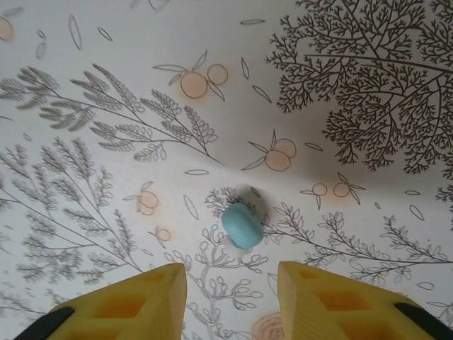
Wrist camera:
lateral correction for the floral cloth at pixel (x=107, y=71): 0.054 m left.
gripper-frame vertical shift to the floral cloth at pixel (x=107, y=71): 0.060 m up.
